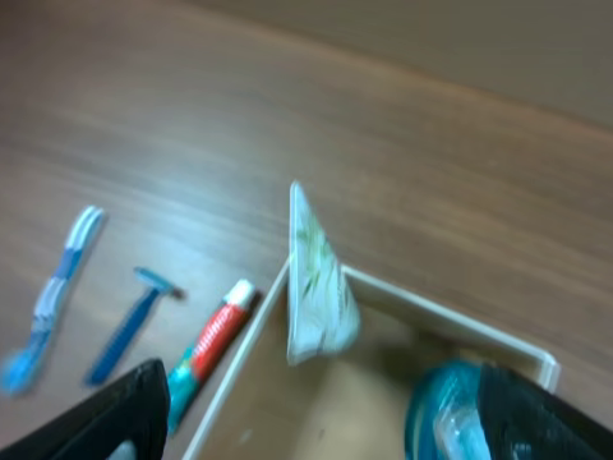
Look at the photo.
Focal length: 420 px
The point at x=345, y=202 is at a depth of 41.8 centimetres.
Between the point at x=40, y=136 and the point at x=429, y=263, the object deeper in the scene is the point at x=40, y=136.
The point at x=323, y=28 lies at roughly 47.4 centimetres from the camera.
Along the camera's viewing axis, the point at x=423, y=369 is 35.3 centimetres out.
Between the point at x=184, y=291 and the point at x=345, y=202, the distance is 18.0 centimetres.
